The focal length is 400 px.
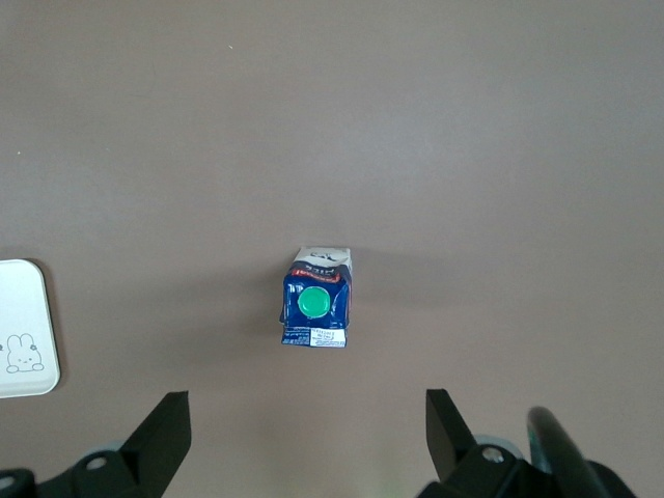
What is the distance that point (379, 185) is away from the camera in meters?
0.603

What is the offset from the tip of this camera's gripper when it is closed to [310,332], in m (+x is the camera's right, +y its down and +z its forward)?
(-0.014, 0.027, 0.260)

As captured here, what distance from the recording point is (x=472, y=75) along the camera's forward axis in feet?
1.904

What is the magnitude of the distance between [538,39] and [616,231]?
1.014 feet

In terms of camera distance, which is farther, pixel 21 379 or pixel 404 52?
pixel 21 379

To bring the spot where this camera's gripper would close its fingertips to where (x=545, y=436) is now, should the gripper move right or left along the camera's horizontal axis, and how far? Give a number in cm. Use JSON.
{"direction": "right", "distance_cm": 11.8}

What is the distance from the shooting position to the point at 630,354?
63.2cm

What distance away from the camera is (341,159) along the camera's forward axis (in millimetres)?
599

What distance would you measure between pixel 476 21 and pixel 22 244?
76.4 centimetres

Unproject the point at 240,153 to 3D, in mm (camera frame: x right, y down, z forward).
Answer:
(-141, -146, 599)

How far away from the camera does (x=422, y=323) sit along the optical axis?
630mm

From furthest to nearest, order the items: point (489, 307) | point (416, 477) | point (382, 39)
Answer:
point (416, 477)
point (489, 307)
point (382, 39)

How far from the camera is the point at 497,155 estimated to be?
59.5cm

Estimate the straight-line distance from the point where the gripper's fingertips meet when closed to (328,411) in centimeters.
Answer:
52.7

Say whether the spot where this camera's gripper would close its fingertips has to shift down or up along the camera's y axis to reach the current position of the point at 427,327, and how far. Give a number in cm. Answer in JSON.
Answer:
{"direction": "down", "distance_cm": 6.1}

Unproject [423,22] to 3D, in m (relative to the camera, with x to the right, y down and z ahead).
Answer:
(0.128, -0.328, 0.572)

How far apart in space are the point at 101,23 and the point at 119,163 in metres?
0.200

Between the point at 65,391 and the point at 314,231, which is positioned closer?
the point at 314,231

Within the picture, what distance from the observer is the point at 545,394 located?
64.3 cm

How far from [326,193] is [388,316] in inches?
8.44

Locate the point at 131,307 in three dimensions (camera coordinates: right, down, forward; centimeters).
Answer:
(-32.2, 9.0, 63.3)

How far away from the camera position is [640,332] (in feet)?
2.059

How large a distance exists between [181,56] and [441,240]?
0.472 meters

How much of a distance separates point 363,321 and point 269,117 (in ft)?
1.117

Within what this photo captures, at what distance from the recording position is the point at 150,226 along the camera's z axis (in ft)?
2.021

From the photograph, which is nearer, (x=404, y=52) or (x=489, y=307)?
(x=404, y=52)

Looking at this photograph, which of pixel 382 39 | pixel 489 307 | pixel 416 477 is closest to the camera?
pixel 382 39
